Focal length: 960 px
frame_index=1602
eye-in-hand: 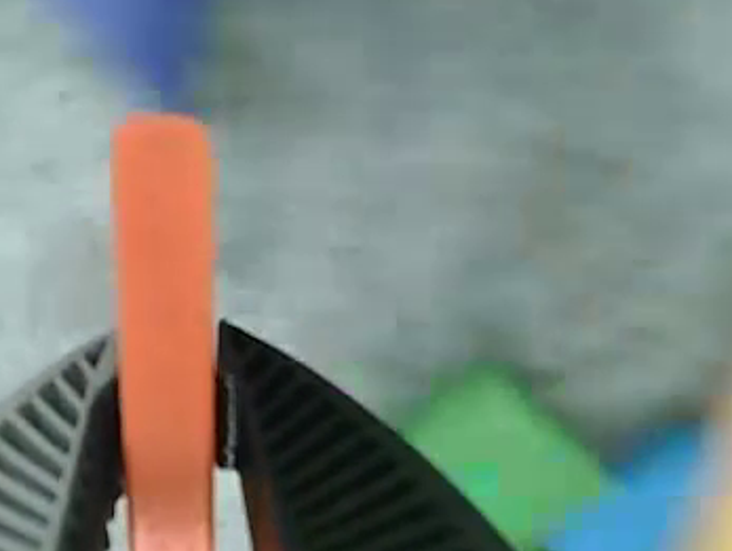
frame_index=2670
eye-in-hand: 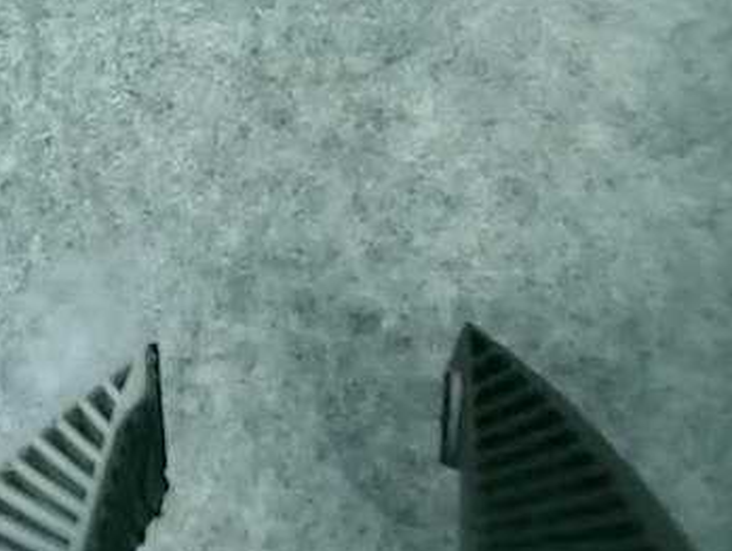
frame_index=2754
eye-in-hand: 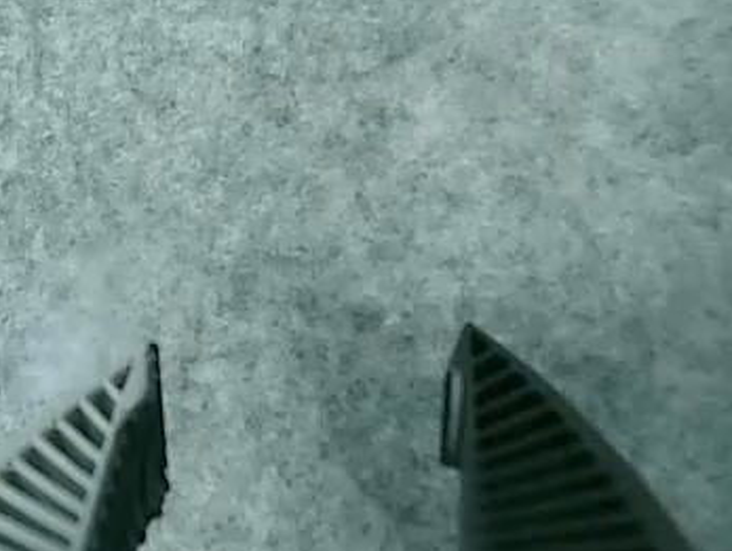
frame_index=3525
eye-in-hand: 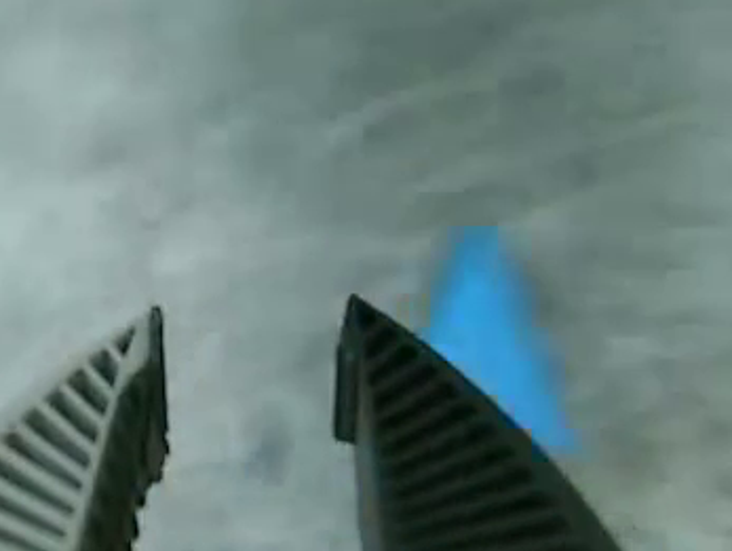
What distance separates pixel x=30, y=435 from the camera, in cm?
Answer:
~9.8 centimetres.
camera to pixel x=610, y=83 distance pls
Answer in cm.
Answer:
~16.7 centimetres.
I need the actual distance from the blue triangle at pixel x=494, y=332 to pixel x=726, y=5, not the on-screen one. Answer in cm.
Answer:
~6.6 centimetres.
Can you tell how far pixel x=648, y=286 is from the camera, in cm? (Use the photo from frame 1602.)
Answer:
~17.3 centimetres.
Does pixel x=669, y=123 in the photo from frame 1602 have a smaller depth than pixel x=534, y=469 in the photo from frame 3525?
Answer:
No.
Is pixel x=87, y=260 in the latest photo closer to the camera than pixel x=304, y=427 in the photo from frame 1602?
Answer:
No.
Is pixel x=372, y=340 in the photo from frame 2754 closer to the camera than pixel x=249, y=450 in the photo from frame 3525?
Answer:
Yes.
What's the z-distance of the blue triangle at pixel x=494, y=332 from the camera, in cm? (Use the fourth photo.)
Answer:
~17.7 centimetres.
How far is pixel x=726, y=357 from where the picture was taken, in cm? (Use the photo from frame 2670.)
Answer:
~13.7 centimetres.
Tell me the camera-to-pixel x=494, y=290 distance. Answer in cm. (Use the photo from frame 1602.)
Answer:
~16.8 centimetres.
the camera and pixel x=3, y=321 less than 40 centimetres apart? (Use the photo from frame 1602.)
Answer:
Yes.
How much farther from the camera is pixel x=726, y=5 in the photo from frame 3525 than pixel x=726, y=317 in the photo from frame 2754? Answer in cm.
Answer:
2.7 centimetres.
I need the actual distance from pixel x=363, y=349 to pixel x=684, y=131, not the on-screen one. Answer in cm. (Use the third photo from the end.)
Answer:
~5.5 centimetres.
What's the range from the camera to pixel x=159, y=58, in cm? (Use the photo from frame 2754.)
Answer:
~14.9 centimetres.
